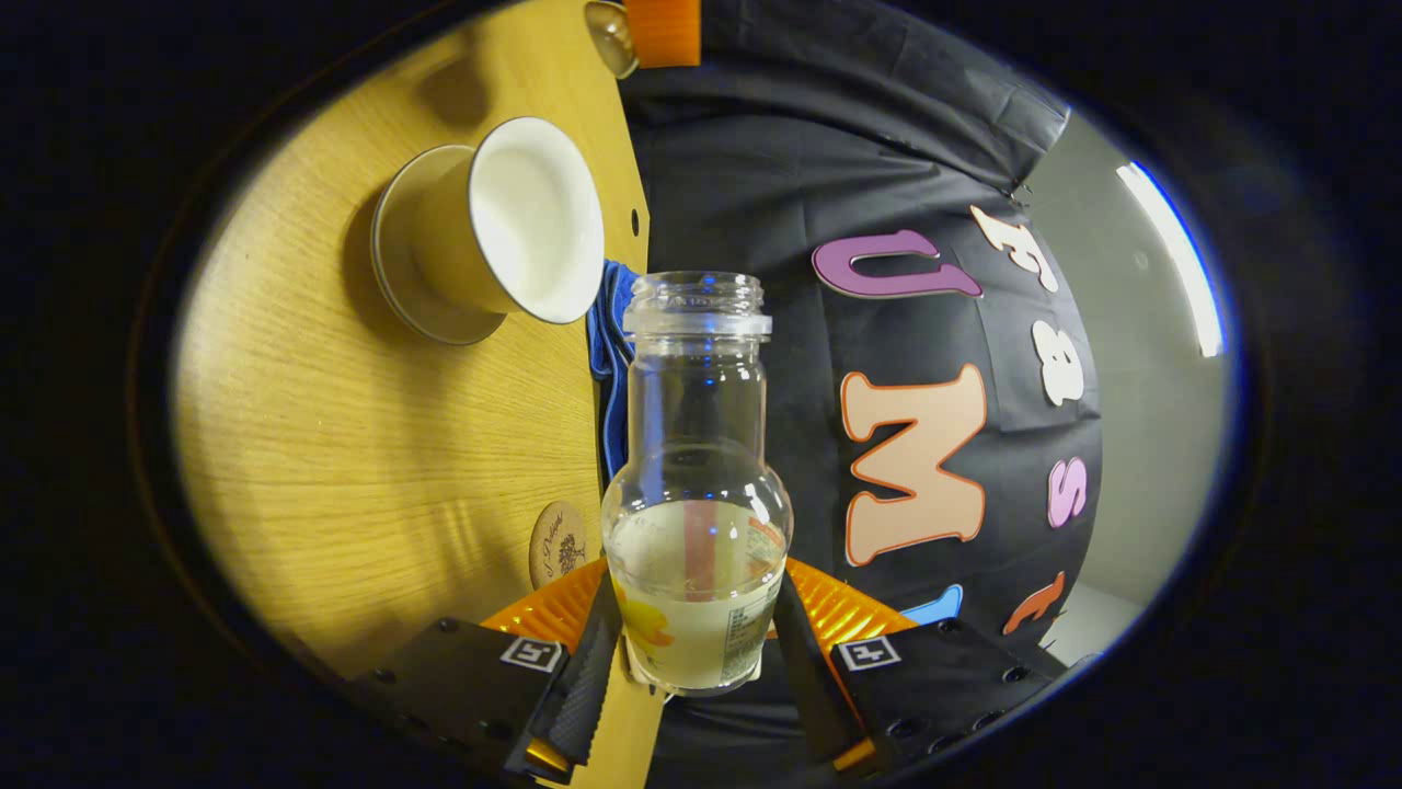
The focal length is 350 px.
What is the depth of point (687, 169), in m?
0.618
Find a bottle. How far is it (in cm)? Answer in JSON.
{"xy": [698, 516], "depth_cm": 8.9}
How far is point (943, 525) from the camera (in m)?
0.493
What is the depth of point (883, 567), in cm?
49.4
